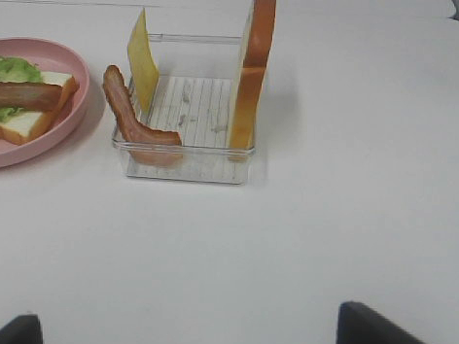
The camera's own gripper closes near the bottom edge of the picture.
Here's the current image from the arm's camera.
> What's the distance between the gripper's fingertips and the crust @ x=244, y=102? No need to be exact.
My estimate: 13 inches.
